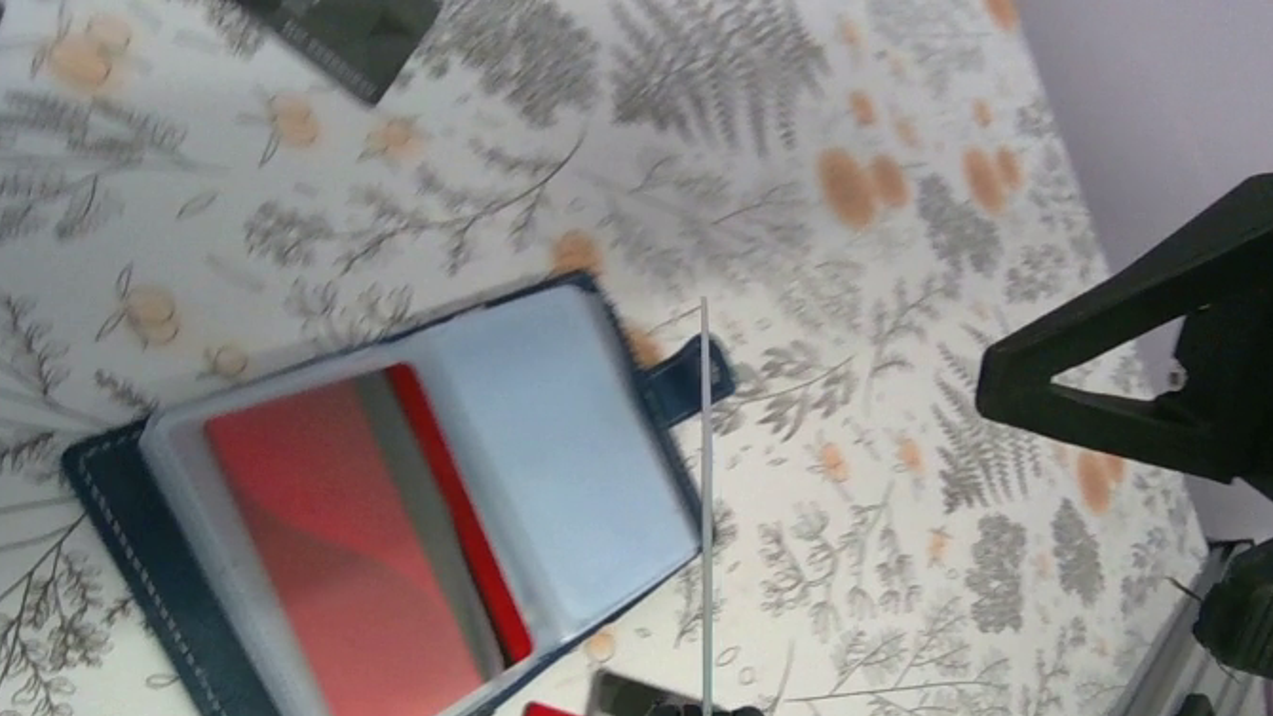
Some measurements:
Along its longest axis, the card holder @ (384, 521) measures 7.1 in.
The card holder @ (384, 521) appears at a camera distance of 8.0 in.
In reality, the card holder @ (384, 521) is 3.9 in wide.
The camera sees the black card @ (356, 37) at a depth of 9.5 in.
